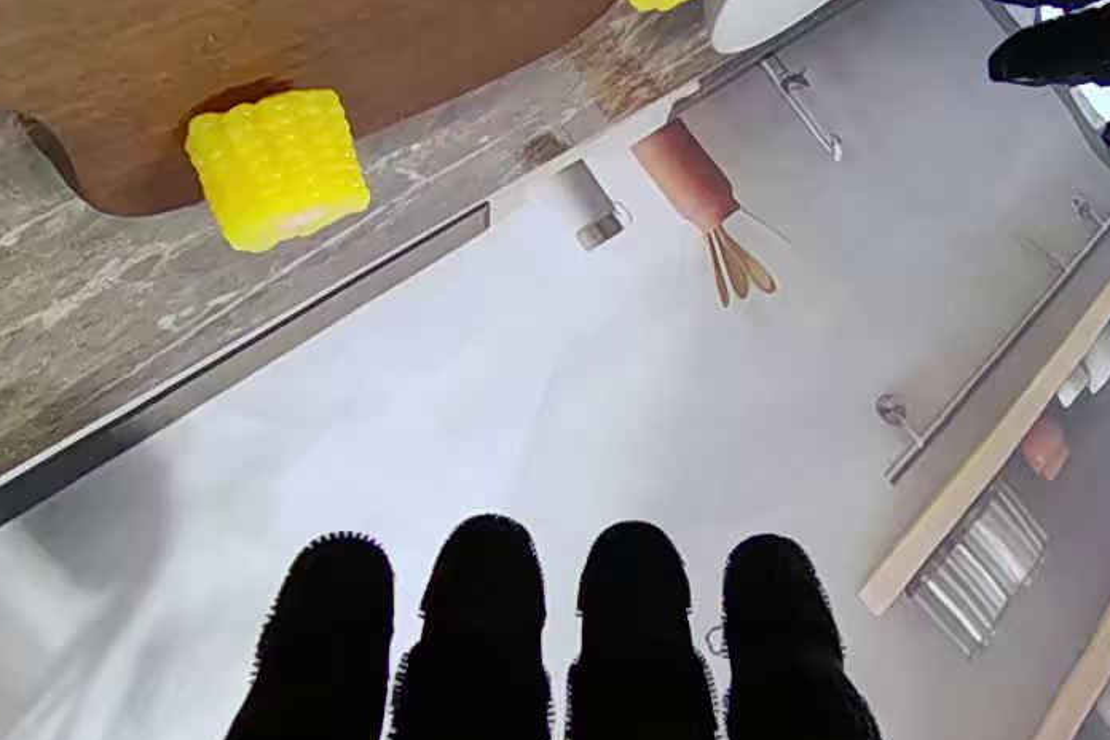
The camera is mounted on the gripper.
the corn chunk near (267, 149) physical width	4 cm
